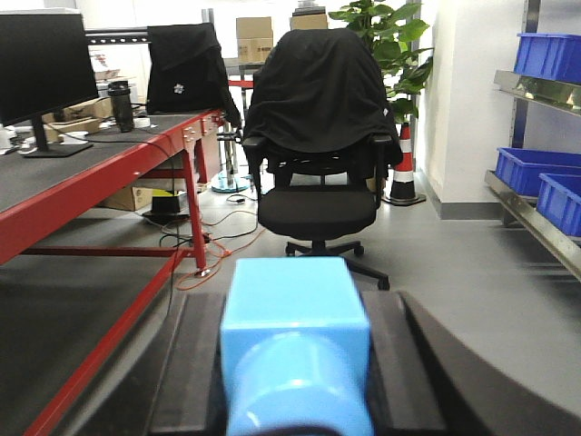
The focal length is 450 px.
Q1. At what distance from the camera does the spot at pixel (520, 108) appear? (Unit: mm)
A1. 2427

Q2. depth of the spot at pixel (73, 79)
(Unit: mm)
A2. 1690

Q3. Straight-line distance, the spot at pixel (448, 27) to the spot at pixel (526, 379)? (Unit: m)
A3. 1.885

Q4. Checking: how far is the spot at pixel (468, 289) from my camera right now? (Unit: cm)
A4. 202.9

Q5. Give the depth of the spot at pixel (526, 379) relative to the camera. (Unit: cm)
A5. 151.5

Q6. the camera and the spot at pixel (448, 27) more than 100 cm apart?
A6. Yes.

